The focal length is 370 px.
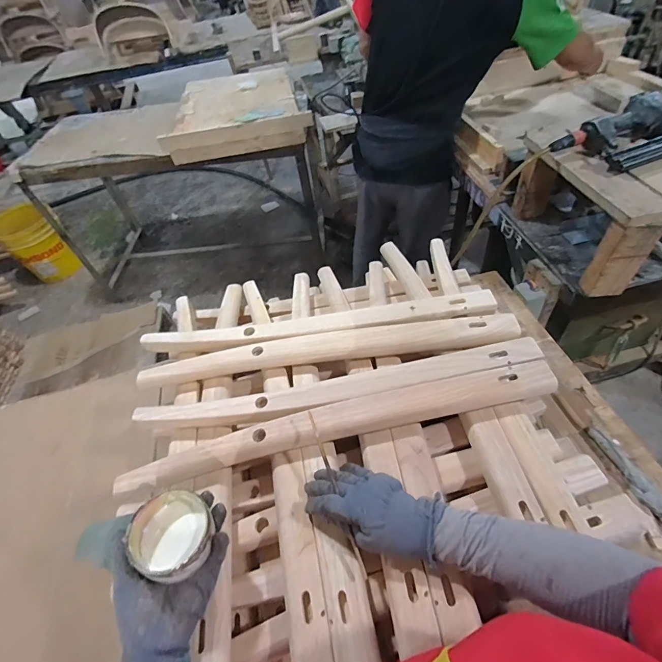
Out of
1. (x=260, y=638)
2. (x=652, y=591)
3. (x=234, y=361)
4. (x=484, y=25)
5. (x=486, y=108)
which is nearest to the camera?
(x=652, y=591)

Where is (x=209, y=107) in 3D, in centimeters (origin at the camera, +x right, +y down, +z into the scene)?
(-56.3, -104.6, 171.1)

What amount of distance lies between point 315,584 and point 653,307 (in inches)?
55.97

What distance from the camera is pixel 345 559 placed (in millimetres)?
446

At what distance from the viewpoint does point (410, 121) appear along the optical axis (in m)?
1.164

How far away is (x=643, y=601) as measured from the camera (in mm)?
318

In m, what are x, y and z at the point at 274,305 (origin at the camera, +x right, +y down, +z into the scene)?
(-0.113, -0.055, 0.769)

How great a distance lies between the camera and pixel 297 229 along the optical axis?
2.445m

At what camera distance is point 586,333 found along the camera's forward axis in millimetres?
1307

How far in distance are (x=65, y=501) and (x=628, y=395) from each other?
6.381 feet

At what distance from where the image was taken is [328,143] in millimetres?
2054

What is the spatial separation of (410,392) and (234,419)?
0.832ft

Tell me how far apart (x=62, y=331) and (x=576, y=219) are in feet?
8.039

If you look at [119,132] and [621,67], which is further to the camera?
[119,132]

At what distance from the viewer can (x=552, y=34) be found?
3.103 feet

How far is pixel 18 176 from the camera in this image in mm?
1671

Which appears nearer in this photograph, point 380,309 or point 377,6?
point 380,309

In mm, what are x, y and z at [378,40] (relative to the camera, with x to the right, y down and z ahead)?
(141, -865, 1052)

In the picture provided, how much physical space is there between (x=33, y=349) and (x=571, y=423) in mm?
2386

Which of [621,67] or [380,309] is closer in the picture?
[380,309]

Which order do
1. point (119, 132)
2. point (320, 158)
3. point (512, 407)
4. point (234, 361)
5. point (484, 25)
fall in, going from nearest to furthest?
point (512, 407)
point (234, 361)
point (484, 25)
point (119, 132)
point (320, 158)

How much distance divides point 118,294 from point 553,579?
2489 millimetres

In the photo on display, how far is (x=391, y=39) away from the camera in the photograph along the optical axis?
1040mm
